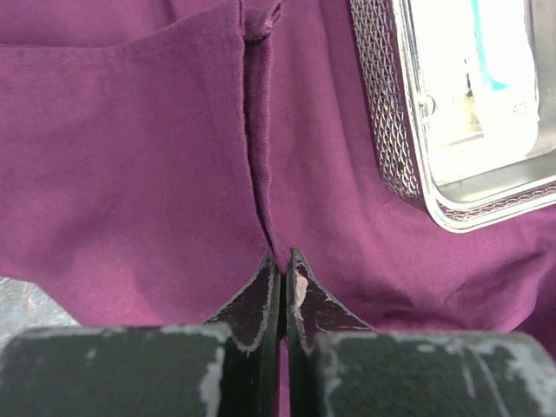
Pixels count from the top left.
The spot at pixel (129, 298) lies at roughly 9.4 inches from the camera.
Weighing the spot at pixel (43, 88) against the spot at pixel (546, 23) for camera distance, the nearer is the spot at pixel (43, 88).
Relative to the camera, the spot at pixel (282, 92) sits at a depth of 9.5 inches.
